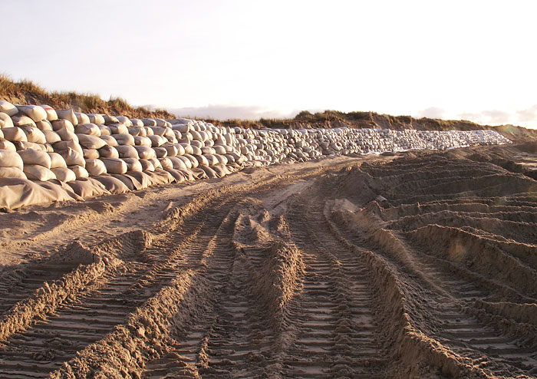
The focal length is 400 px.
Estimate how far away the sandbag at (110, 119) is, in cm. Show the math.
Opposite edges: (102, 115), (119, 122)
Real span ≈ 39.2 cm
Apparent span = √((119 − 102)² + (122 − 115)²) = 18 px
Depth = focal length × real span ÷ apparent span = 400 × 39.2 ÷ 18 = 871.1 cm
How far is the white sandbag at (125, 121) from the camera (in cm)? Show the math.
Opposite edges: (116, 116), (131, 126)
Real span ≈ 40.1 cm
Apparent span = √((131 − 116)² + (126 − 116)²) = 18 px
Depth = focal length × real span ÷ apparent span = 400 × 40.1 ÷ 18 = 891.1 cm
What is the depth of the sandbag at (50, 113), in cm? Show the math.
Opposite edges: (44, 104), (52, 120)
Real span ≈ 32.1 cm
Apparent span = √((52 − 44)² + (120 − 104)²) = 18 px
Depth = focal length × real span ÷ apparent span = 400 × 32.1 ÷ 18 = 713.3 cm
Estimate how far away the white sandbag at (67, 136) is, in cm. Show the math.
Opposite edges: (56, 132), (77, 136)
Real span ≈ 36.8 cm
Apparent span = √((77 − 56)² + (136 − 132)²) = 21 px
Depth = focal length × real span ÷ apparent span = 400 × 36.8 ÷ 21 = 701.0 cm
